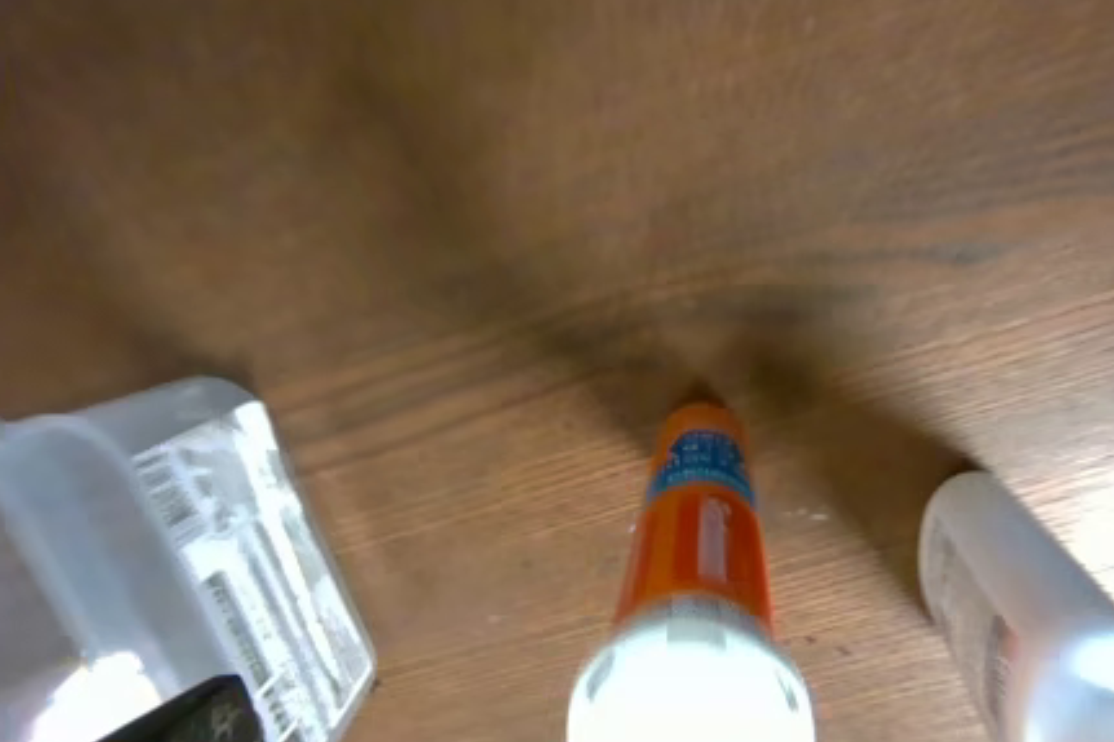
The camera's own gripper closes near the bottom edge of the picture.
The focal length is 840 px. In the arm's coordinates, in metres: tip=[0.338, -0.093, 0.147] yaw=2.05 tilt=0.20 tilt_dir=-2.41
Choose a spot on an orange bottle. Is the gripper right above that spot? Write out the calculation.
Orange bottle: at (693, 727)
Where the gripper would land: (682, 481)
Gap right in the image ≈ 0.004 m
Gap up in the image ≈ -0.020 m
Image right, in the arm's axes = (cos(yaw), sin(yaw)) = (cos(2.05), sin(2.05)) = (-0.461, 0.887)
Image up, in the arm's axes = (-sin(yaw), cos(yaw)) = (-0.887, -0.461)
Move = gap right × image right + gap up × image up = 0.004 × (-0.461, 0.887) + (-0.020) × (-0.887, -0.461) = (0.016, 0.013) m
Goal = tip + move = (0.338, -0.093) + (0.016, 0.013) = (0.354, -0.080) m
Length of the move = √(0.016² + 0.013²) = 0.021 m
Lined up (within 0.02 m)? 0.021 ≥ 0.02, so no
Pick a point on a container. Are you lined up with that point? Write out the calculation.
Container: at (1048, 647)
Where the gripper would land: (682, 481)
Gap right in the image ≈ 0.071 m
Gap up in the image ≈ -0.023 m
Image right, in the arm's axes = (cos(yaw), sin(yaw)) = (cos(2.05), sin(2.05)) = (-0.461, 0.887)
Image up, in the arm's axes = (-sin(yaw), cos(yaw)) = (-0.887, -0.461)
Move = gap right × image right + gap up × image up = 0.071 × (-0.461, 0.887) + (-0.023) × (-0.887, -0.461) = (-0.012, 0.074) m
Goal = tip + move = (0.338, -0.093) + (-0.012, 0.074) = (0.326, -0.019) m
Length of the move = √((-0.012)² + 0.074²) = 0.075 m
Lined up (within 0.02 m)? 0.075 ≥ 0.02, so no
